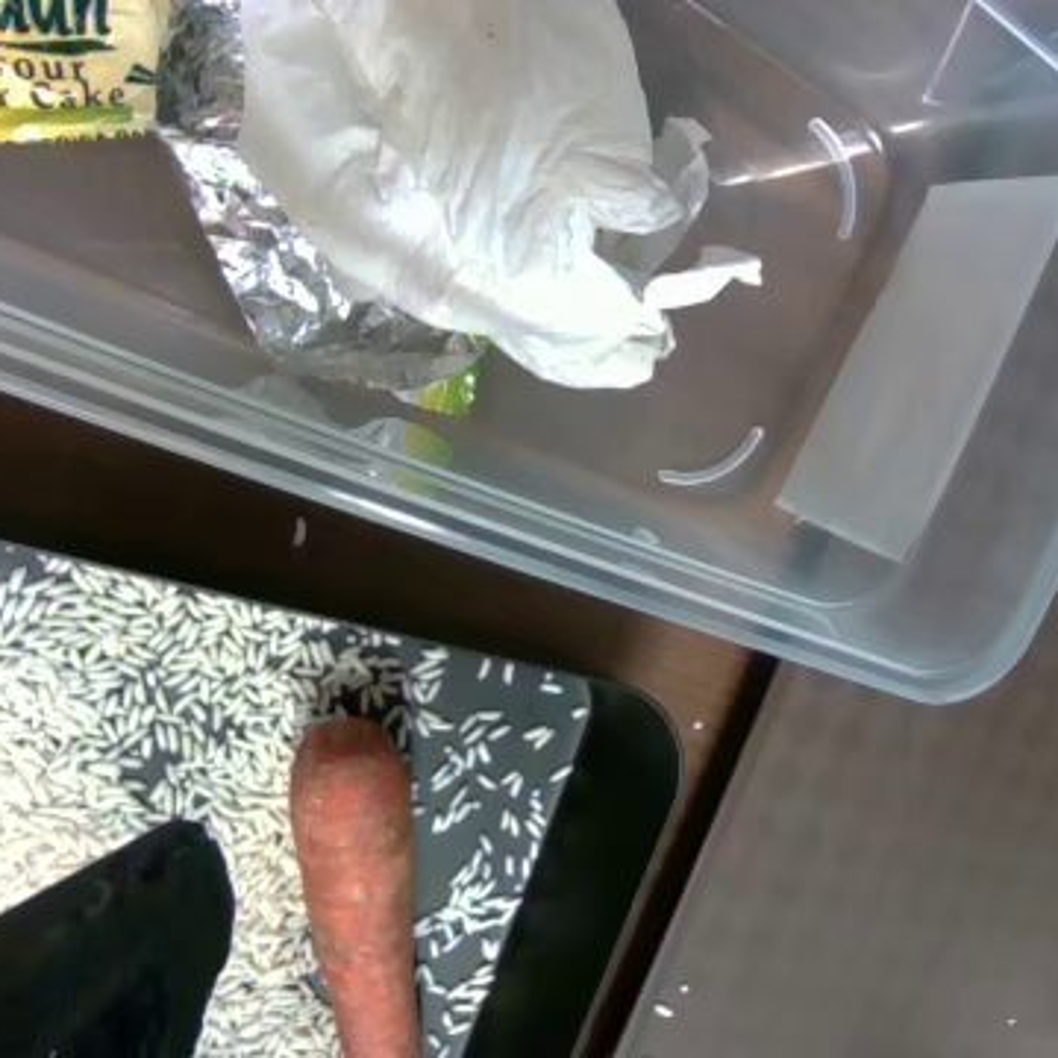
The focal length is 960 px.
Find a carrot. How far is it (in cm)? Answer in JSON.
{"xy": [351, 783], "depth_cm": 21.1}
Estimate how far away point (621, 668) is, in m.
0.26
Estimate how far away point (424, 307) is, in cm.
16.9
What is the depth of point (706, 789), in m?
0.28
